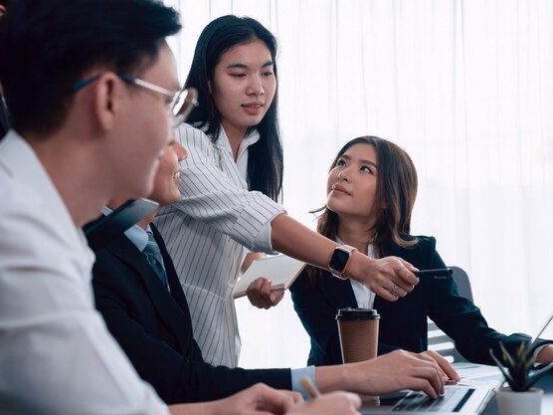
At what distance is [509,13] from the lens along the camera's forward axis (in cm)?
392

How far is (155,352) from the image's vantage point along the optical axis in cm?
134

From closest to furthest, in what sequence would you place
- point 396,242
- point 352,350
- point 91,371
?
point 91,371
point 352,350
point 396,242

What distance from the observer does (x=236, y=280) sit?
211 centimetres

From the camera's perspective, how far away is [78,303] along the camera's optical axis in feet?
2.27

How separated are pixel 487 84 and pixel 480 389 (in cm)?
268

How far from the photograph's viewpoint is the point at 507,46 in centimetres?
392

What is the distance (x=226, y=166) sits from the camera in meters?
2.07

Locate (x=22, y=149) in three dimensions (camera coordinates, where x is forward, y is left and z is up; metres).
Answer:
(0.82, 0.28, 0.06)

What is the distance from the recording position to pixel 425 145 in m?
3.98

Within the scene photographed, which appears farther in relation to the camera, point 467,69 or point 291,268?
point 467,69

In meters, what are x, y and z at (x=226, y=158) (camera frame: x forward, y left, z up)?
(2.07, 0.14, 0.13)

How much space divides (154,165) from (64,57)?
6.4 inches

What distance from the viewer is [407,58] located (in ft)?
13.2

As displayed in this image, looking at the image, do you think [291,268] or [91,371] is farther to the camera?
[291,268]

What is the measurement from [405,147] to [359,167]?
1464 millimetres

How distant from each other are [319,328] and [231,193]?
656 millimetres

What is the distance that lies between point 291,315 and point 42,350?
347 centimetres

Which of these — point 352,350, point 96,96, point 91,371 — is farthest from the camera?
point 352,350

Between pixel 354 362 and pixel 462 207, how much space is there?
2.59 metres

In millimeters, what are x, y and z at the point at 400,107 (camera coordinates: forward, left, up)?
(4019, -658, 528)

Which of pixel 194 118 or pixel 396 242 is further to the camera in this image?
pixel 396 242

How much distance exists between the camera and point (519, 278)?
3.87 metres
